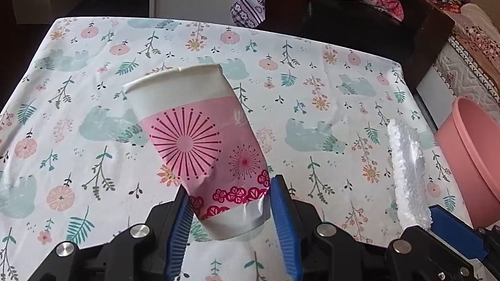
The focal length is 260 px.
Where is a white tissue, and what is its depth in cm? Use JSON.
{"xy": [403, 139], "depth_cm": 16.8}
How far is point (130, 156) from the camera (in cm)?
18.7
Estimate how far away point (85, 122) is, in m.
0.198
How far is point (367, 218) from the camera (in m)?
0.188
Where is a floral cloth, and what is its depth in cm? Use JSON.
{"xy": [68, 166], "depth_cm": 16.7}
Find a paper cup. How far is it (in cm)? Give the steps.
Location: (191, 115)
Edge pixels: (167, 70), (250, 229)
Size in pixels = sqrt((250 - 167)^2 + (229 - 70)^2) = 179 px
Physical size ≈ 8.4 cm
Depth = focal length * physical size / size in pixels = 260 * 8.4 / 179 = 12.2 cm
